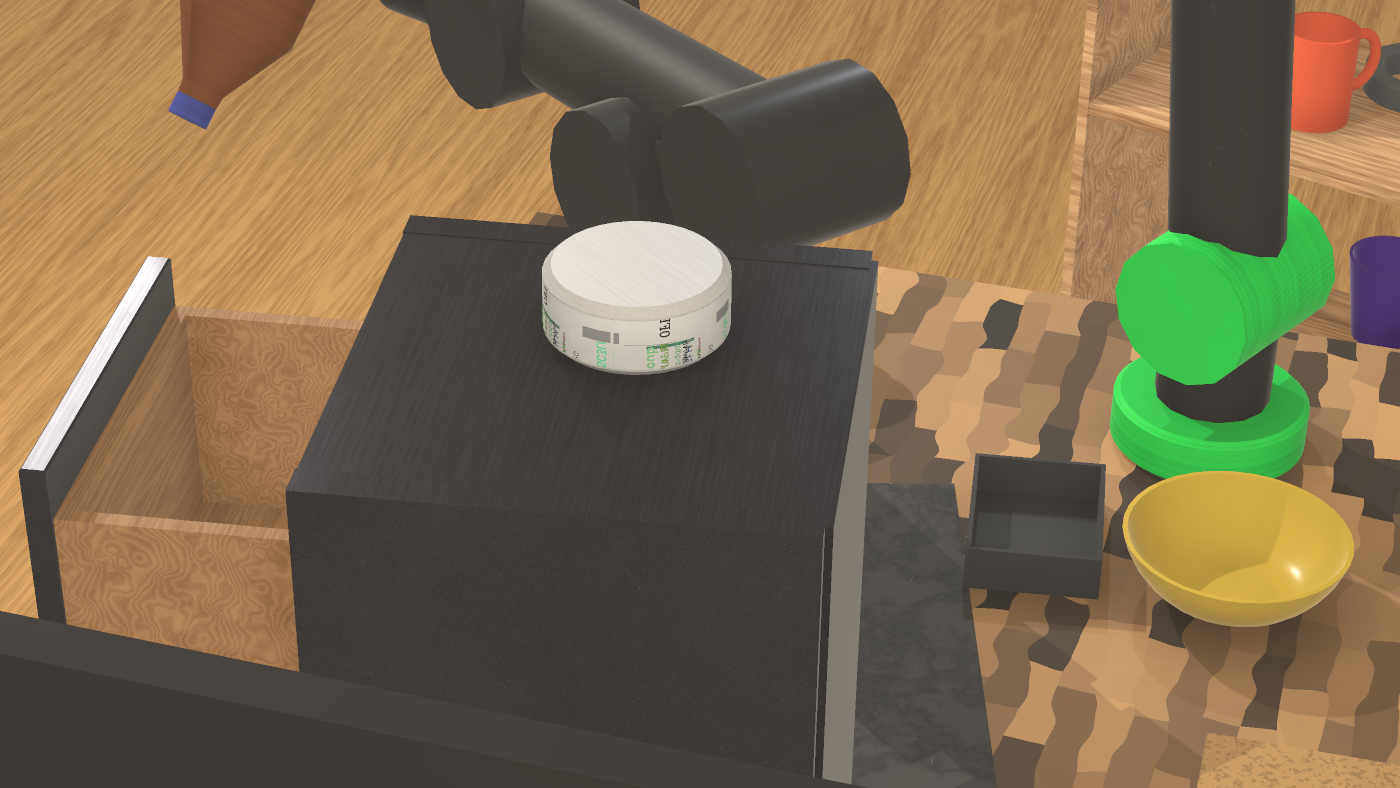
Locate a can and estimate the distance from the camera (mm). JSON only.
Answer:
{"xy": [636, 297], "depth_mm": 1272}

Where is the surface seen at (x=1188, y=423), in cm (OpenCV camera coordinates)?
(30.4, 1.8, 180.4)

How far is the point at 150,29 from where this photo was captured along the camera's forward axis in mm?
4034

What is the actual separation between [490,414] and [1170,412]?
679mm

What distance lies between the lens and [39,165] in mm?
3693

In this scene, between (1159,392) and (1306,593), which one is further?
(1159,392)

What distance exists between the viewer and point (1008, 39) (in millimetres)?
4041

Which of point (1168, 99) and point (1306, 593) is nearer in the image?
point (1306, 593)

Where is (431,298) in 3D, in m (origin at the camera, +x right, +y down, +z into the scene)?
(-0.124, -0.044, 1.338)

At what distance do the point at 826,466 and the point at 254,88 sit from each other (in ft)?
9.097

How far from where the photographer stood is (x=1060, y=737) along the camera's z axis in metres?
1.599

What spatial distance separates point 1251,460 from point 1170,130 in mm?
213

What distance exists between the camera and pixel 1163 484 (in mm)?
1734

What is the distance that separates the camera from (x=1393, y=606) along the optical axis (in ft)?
5.592

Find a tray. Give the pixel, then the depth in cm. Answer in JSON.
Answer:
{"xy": [1035, 526], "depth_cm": 176.3}

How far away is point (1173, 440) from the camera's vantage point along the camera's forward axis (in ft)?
5.883

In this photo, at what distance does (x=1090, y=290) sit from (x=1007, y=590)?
1.118 meters

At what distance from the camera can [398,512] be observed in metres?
1.202

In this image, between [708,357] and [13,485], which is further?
[13,485]
